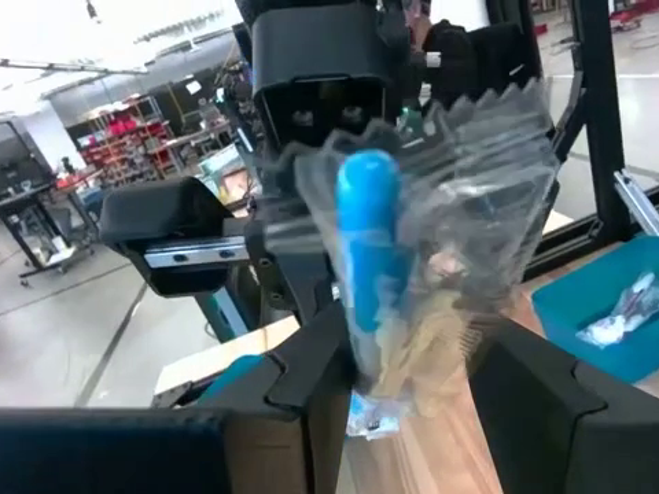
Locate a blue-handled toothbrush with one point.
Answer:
(370,233)

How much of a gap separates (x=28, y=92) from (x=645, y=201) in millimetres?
5624

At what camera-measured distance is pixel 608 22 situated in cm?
51.8

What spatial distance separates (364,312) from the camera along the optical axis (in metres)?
0.081

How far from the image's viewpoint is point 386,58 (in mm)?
157

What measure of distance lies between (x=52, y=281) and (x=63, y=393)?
9.434 feet

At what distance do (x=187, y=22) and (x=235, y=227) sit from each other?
520.4 cm

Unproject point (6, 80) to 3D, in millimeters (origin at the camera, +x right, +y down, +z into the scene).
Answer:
(-3180, -1648, 4666)

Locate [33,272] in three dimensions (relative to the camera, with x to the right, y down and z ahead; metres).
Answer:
(-3.407, 0.295, 5.418)

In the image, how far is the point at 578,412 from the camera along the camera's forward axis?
0.183ft

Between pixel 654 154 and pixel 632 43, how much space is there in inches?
124.54

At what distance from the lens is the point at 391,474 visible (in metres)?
0.441

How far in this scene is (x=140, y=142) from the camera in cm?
506.1

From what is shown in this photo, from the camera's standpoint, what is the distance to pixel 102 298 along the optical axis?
4078 mm

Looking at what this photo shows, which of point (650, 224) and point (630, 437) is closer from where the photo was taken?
point (630, 437)

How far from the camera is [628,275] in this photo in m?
0.508

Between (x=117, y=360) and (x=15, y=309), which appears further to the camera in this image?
(x=15, y=309)

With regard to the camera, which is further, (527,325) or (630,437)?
(527,325)
